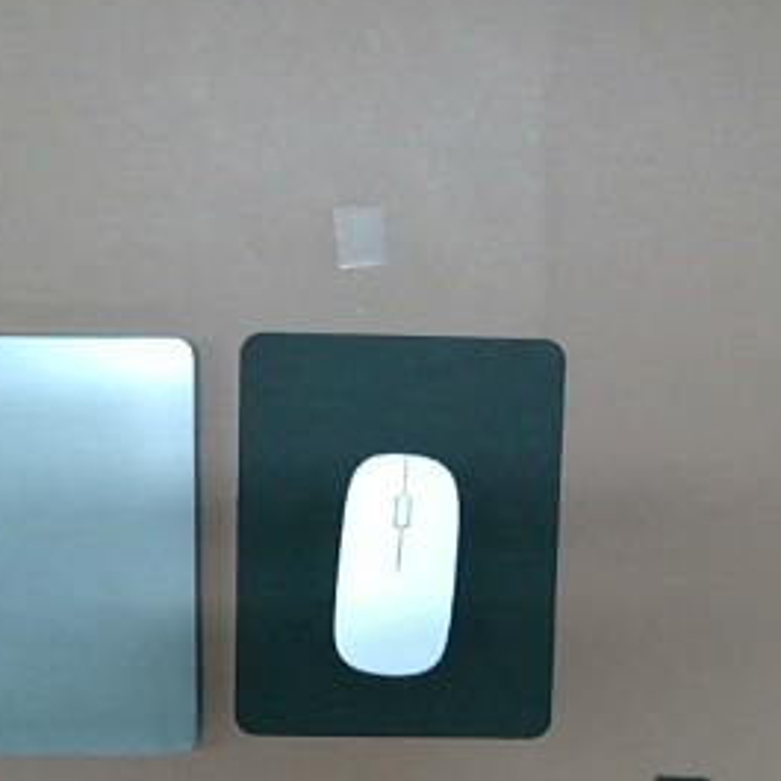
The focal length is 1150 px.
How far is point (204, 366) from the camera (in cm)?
57.4
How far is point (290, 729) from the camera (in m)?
0.588
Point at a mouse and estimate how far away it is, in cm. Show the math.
Location: (396, 579)
Edge pixels: (388, 676), (406, 456)
Span in the image = sqrt((406 - 388)^2 + (676 - 456)^2) = 221 px
True span ≈ 11.3 cm
Distance = focal length * true span / span in the image = 1150 * 11.3 / 221 = 58.8 cm
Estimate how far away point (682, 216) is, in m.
0.577
